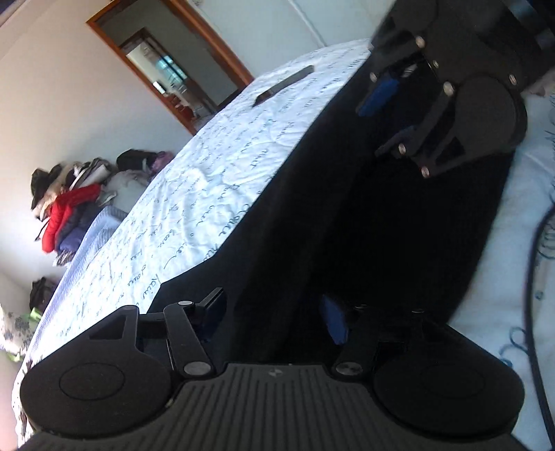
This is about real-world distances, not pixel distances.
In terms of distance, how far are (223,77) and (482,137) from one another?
171.86 inches

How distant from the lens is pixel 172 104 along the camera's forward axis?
86.87 inches

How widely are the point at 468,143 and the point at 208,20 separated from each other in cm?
170.0

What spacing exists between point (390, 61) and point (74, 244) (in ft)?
6.664

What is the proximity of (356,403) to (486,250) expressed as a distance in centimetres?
11.3

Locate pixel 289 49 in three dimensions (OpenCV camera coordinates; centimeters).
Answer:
(7.5, -86.7, 100.5)

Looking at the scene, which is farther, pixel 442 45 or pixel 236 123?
pixel 236 123

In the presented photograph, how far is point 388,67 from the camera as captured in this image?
0.146m

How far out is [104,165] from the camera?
1789mm

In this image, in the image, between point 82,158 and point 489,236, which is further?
point 82,158

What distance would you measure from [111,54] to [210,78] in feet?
6.915

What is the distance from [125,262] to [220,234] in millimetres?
273

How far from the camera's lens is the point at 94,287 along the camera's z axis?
0.483 m

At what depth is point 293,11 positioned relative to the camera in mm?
750

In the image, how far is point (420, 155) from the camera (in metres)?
0.143

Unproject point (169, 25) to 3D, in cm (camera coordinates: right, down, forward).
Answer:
(-162.7, -322.8, 282.1)

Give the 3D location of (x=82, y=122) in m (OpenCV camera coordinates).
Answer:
(-1.791, -1.033, 1.765)

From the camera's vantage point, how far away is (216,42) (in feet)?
4.132

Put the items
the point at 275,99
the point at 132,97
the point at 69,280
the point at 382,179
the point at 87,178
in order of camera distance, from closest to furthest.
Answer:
the point at 382,179
the point at 275,99
the point at 69,280
the point at 87,178
the point at 132,97

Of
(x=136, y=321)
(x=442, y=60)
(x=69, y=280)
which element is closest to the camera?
(x=136, y=321)

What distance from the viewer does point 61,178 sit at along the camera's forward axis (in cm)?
159.8

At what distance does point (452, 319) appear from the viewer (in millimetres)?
97

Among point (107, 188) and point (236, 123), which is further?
point (107, 188)
